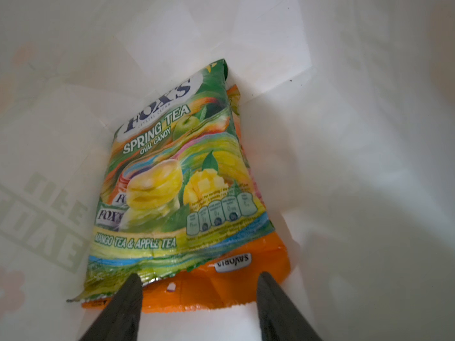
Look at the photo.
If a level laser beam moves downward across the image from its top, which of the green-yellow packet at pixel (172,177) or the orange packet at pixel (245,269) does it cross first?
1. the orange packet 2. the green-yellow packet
2. the green-yellow packet
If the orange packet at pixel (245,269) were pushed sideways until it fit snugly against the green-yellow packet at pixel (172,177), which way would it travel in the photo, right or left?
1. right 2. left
2. left
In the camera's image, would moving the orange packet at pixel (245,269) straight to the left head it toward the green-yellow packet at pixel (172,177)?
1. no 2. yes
2. yes
